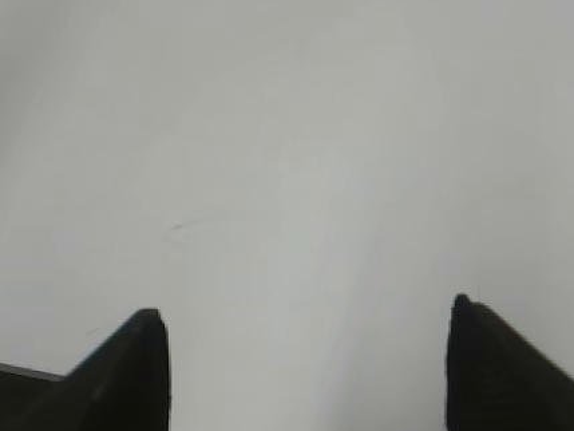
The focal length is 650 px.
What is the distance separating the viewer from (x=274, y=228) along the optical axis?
1.275ft

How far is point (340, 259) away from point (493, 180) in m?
0.106

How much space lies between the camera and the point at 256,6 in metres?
0.488

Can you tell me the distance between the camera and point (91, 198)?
0.410 m

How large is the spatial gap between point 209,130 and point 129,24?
122mm

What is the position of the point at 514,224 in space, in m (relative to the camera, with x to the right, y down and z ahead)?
(0.132, 0.005, 0.376)

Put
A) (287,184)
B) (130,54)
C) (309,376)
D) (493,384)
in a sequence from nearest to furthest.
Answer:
(493,384), (309,376), (287,184), (130,54)

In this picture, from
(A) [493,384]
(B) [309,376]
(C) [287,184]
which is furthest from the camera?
(C) [287,184]

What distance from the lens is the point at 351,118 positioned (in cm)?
42.6

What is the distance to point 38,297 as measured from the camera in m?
0.377

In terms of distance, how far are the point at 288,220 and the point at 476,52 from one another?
0.182 metres

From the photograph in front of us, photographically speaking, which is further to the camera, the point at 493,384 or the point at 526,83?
the point at 526,83

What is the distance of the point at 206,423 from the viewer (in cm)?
33.3

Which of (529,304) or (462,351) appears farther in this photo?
(529,304)

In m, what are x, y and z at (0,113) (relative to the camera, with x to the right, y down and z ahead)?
(-0.193, -0.069, 0.453)

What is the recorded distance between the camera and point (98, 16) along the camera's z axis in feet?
1.627

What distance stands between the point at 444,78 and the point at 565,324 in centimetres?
18.1

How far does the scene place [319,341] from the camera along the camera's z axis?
35.0 cm

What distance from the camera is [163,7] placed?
49.6 cm

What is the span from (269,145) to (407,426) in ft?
0.627

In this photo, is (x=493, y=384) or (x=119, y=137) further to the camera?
(x=119, y=137)

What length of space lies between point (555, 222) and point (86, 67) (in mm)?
329

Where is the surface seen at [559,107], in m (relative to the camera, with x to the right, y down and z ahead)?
(0.175, -0.069, 0.416)
